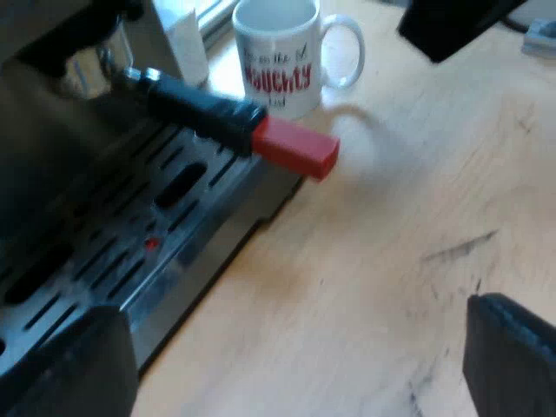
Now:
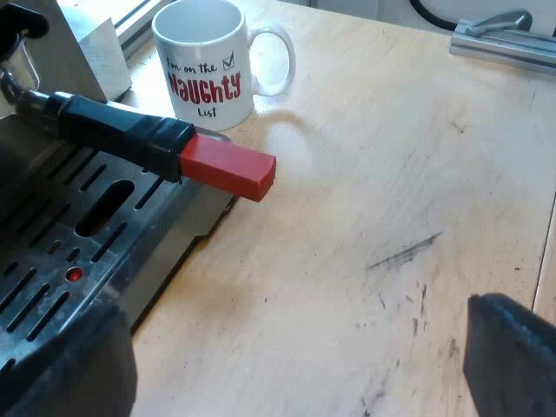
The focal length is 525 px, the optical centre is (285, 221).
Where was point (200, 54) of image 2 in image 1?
[275, 44]
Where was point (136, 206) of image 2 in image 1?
[208, 184]
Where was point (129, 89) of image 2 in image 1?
[207, 78]
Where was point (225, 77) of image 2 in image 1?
[297, 68]
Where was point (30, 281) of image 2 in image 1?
[112, 246]
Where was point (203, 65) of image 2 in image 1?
[277, 55]
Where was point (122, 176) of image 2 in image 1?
[197, 158]
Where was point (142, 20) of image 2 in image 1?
[221, 14]
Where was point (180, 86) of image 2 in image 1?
[254, 76]
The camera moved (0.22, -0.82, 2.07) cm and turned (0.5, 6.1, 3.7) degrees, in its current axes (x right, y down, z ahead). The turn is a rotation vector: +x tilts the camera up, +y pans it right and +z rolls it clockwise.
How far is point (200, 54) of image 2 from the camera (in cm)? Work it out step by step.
Same point in image 1: (275, 44)
Lens distortion: small
Without the rotation = (275, 44) rotated by (-0.5, -6.1, -3.7) degrees = (208, 50)
Disparity in x = 208 − 200 = 8 px, too small to triangulate
Estimated depth ≈ 44.4 cm
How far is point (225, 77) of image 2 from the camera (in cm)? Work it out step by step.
Same point in image 1: (297, 68)
Lens distortion: small
Without the rotation = (297, 68) rotated by (-0.5, -6.1, -3.7) degrees = (231, 74)
Disparity in x = 231 − 225 = 6 px, too small to triangulate
Estimated depth ≈ 46.9 cm
